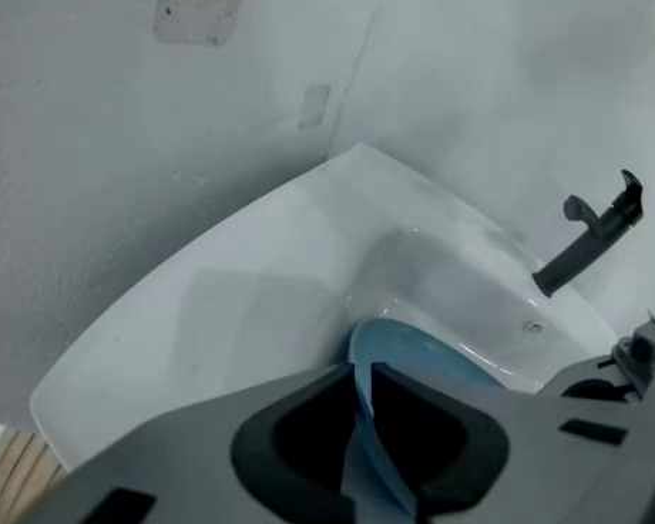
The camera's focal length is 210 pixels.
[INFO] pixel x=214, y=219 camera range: 0.212 m
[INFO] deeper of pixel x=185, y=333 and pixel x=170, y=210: Pixel x=170, y=210
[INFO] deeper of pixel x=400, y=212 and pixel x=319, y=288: Pixel x=400, y=212
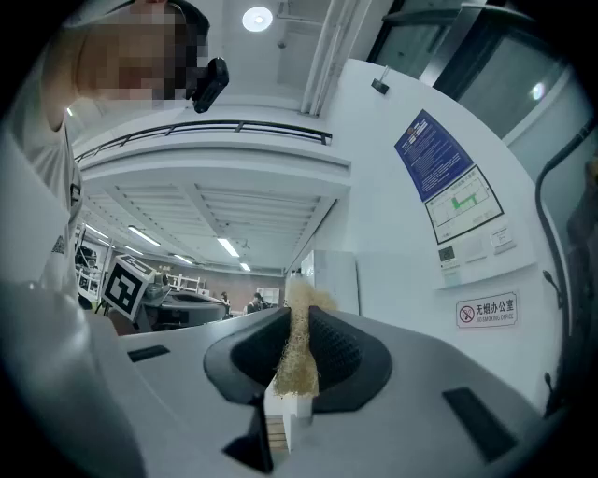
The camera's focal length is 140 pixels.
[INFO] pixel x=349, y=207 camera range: 1.349 m
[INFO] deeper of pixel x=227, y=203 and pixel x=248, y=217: Pixel x=248, y=217
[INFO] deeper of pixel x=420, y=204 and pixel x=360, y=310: Pixel x=360, y=310
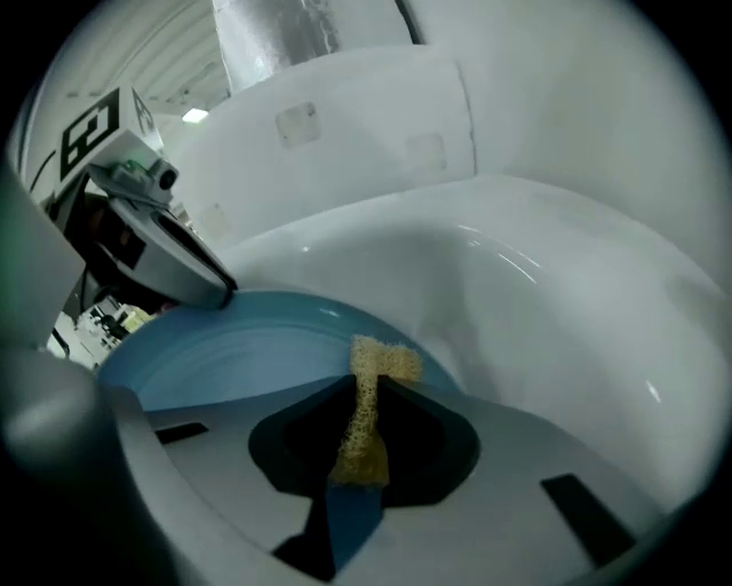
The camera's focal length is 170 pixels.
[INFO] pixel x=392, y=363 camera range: 0.118 m
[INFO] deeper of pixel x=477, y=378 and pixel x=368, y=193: Pixel x=368, y=193
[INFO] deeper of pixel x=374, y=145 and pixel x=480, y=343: Pixel x=374, y=145
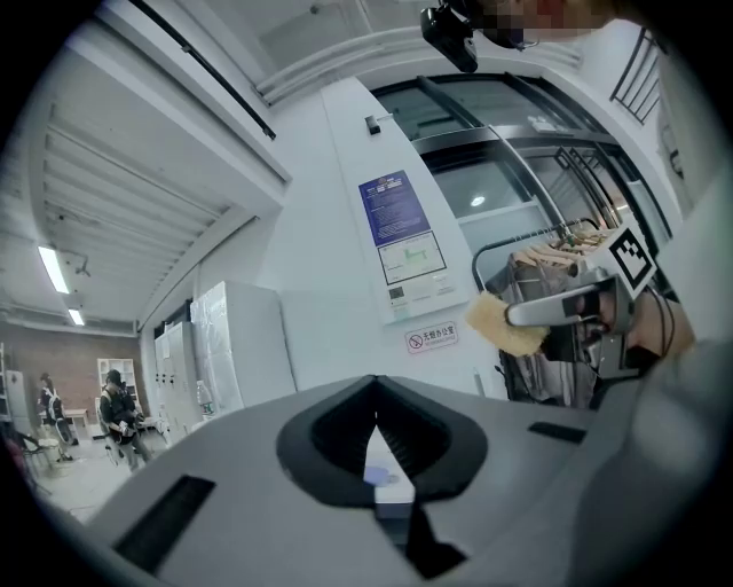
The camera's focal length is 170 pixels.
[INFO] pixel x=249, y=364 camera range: 0.660 m
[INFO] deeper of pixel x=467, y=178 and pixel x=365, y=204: Pixel x=467, y=178
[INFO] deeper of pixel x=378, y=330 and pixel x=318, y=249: Pixel x=318, y=249
